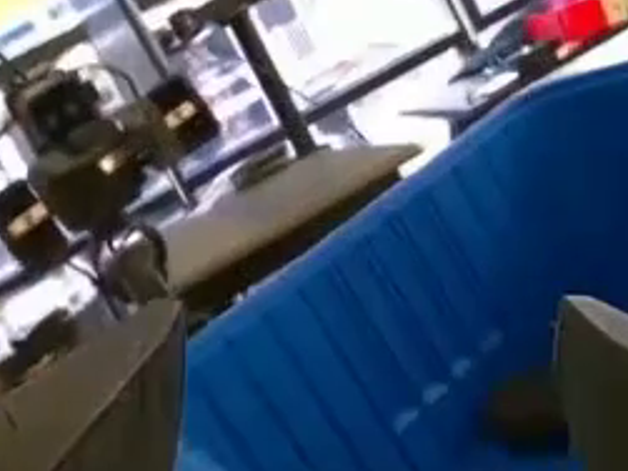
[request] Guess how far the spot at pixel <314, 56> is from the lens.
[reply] Approx. 356.2 centimeters
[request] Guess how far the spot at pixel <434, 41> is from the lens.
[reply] Approx. 365.8 centimeters
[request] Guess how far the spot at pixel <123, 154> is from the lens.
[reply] Approx. 59.4 centimeters
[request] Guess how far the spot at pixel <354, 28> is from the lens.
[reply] Approx. 358.9 centimeters
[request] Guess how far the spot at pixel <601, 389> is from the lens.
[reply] Approx. 9.4 centimeters
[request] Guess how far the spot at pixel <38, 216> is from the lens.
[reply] Approx. 59.4 centimeters
